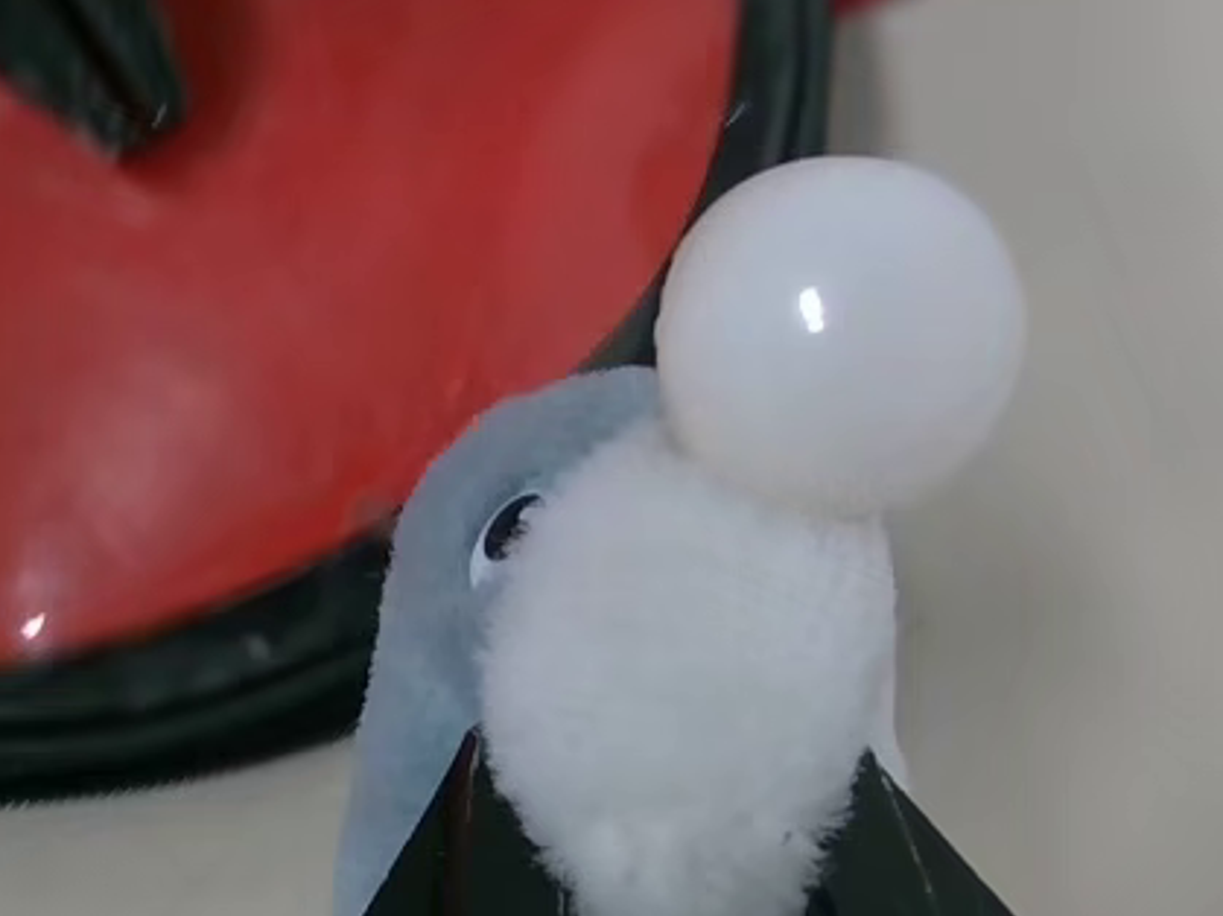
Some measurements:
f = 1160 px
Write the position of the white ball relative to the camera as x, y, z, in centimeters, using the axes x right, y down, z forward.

(1.9, -1.6, 6.4)

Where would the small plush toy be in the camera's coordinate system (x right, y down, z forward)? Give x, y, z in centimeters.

(0.8, -0.2, 6.9)

